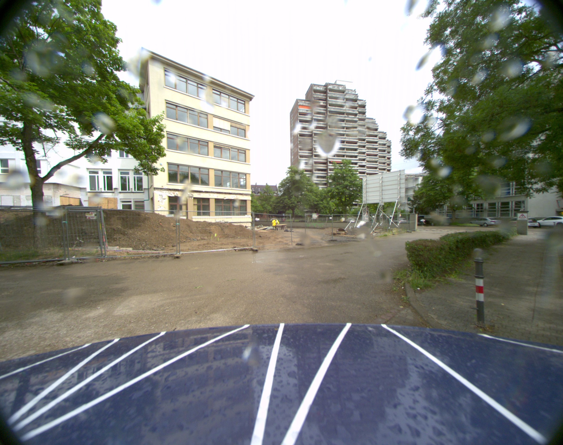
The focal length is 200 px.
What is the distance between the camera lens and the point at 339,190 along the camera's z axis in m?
31.1

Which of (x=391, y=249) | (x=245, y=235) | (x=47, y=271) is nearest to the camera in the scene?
(x=47, y=271)

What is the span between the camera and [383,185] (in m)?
23.7

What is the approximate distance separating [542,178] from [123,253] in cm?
2287

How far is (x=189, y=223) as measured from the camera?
17.0 meters

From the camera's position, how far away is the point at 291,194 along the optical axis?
41942 mm

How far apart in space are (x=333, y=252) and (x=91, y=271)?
10.2m

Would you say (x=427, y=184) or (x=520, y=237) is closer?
(x=520, y=237)

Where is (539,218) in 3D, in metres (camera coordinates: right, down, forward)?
(43.04, -1.13, 33.12)

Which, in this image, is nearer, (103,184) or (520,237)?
(520,237)

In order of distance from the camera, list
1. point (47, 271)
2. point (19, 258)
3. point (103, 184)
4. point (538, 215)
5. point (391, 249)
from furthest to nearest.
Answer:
1. point (538, 215)
2. point (103, 184)
3. point (391, 249)
4. point (19, 258)
5. point (47, 271)

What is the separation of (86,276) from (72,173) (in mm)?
29934

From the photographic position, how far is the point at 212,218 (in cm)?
2804

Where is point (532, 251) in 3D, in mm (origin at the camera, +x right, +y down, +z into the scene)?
(10938, 1193, 8668)

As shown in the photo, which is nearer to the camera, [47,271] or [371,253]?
[47,271]

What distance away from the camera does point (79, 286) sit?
17.3 feet

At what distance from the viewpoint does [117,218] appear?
12187 mm

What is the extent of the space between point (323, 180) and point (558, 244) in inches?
2721

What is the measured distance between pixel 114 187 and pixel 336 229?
3219cm

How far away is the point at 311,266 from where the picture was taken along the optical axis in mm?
7571

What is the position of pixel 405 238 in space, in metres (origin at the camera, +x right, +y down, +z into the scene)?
(10.68, 1.17, 17.15)

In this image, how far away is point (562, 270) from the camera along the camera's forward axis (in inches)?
216

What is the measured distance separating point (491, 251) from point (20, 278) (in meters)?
17.2
